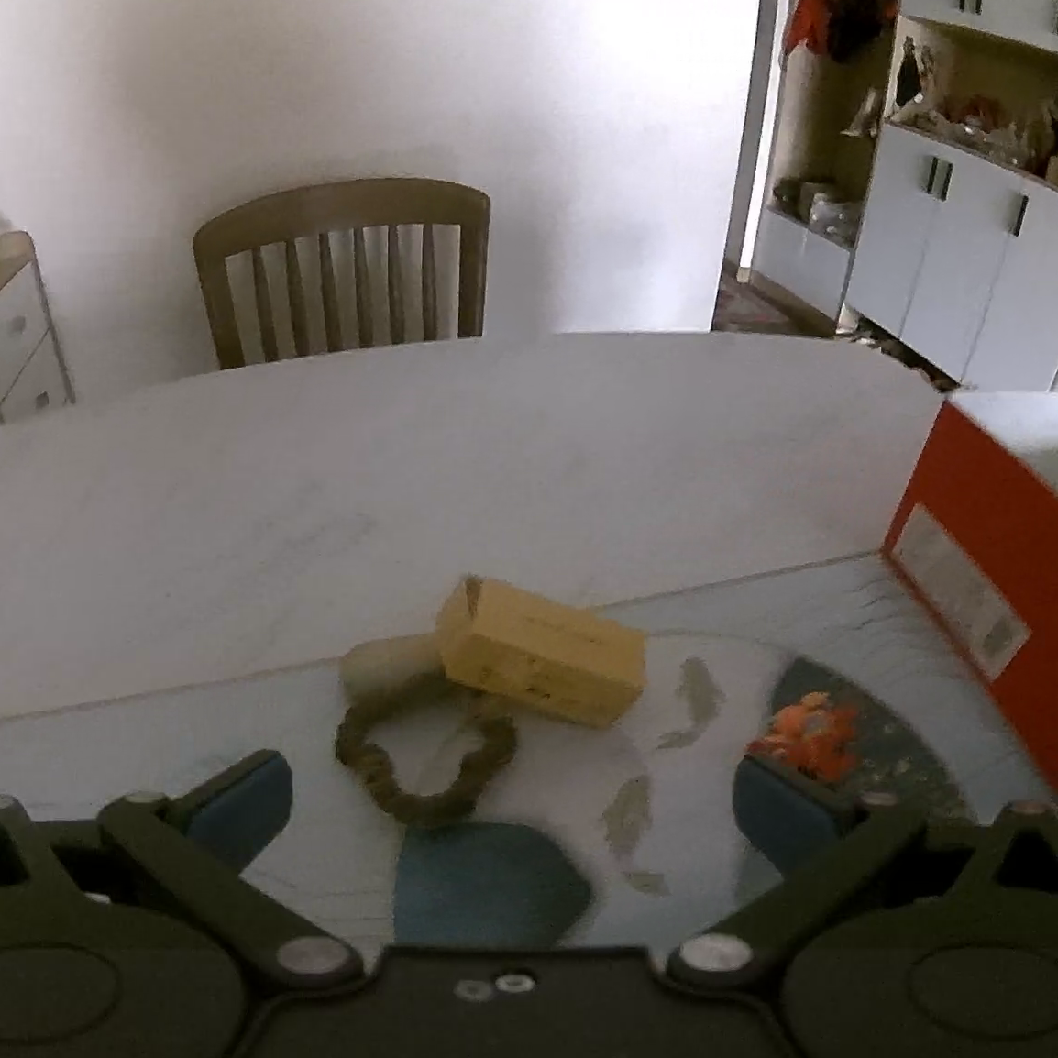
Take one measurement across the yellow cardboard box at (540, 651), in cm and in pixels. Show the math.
Physical size ≈ 3.9 cm
Edge pixels: (523, 702), (557, 604)
Apparent size = √((557 - 523)² + (702 - 604)²) = 104 px
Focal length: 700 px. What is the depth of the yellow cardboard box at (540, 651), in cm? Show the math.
Depth = focal length · physical size / apparent size = 700 · 3.9 / 104 = 26.2 cm
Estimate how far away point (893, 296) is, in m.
1.87
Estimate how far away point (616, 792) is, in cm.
25.4
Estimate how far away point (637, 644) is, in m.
0.26
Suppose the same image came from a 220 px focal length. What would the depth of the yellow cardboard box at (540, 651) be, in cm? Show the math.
Depth = focal length · physical size / apparent size = 220 · 3.9 / 104 = 8.2 cm
